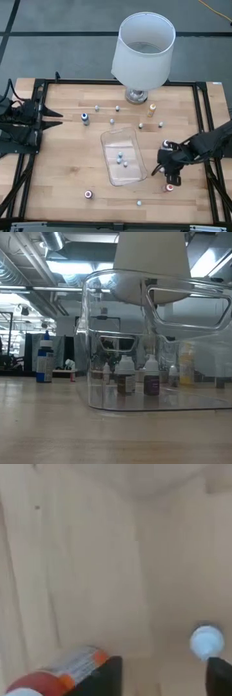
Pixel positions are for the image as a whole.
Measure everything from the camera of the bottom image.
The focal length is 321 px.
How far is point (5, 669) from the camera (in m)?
0.231
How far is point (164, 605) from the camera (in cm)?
20.1
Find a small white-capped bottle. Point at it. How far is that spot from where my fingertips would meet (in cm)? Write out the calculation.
Where the fingertips would meet: pixel (168, 676), depth ≈ 10.9 cm
Small white-capped bottle: pixel (206, 642), depth ≈ 18.8 cm
Ahead = object depth - fingertip depth = 18.8 - 10.9 = 7.9 cm
Right of the fingertips ≈ 3.0 cm
Down from the fingertips ≈ -0.7 cm
Straight-line distance = √(ahead² + right² + down²) = √(7.9² + 3.0² + (-0.7)²) = 8.5 cm
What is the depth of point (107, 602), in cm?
20.9
